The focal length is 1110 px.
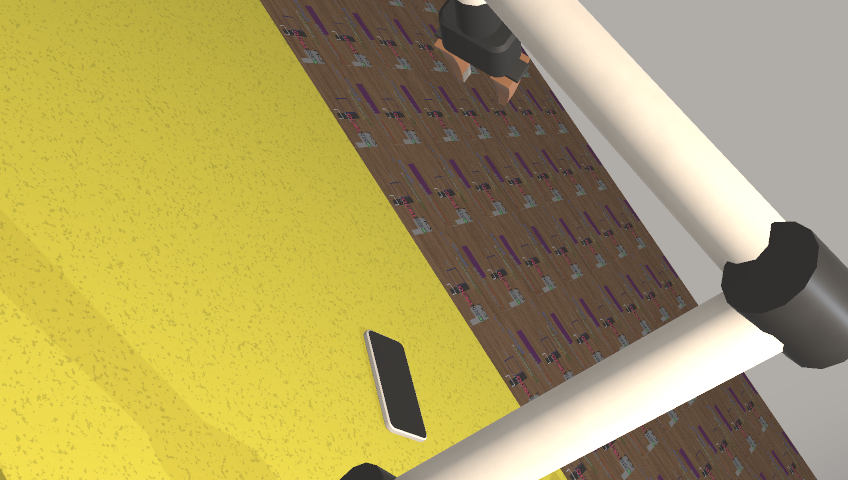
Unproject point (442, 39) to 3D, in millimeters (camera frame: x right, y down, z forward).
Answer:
(20, -215, 1191)

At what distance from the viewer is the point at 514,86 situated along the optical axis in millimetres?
1230

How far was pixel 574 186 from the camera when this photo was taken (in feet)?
16.808

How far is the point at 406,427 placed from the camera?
50.53 inches

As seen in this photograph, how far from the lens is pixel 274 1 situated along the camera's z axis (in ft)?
12.316

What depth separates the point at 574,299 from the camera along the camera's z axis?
4300mm

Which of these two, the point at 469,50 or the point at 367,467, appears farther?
the point at 469,50

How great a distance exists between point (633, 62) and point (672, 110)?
0.058 metres

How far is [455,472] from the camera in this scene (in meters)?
0.925

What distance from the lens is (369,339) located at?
4.374ft

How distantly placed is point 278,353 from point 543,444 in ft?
1.309

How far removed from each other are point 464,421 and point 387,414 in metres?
0.172

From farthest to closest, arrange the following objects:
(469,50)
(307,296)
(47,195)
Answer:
(307,296) > (469,50) > (47,195)

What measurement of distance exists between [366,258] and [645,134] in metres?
0.659

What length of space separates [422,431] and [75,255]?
47.1cm

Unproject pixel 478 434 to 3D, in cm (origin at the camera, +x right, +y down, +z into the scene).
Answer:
(4.6, 16.3, 92.9)

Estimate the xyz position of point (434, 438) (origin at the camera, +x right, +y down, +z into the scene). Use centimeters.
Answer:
(1.3, 23.8, 133.3)

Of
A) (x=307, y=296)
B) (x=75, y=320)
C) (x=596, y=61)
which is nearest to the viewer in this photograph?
(x=596, y=61)

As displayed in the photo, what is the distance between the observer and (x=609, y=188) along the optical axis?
18.185ft

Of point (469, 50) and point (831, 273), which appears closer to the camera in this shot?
point (831, 273)

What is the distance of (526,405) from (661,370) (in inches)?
5.02

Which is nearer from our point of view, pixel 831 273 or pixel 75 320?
pixel 831 273

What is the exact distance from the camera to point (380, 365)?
4.323 ft
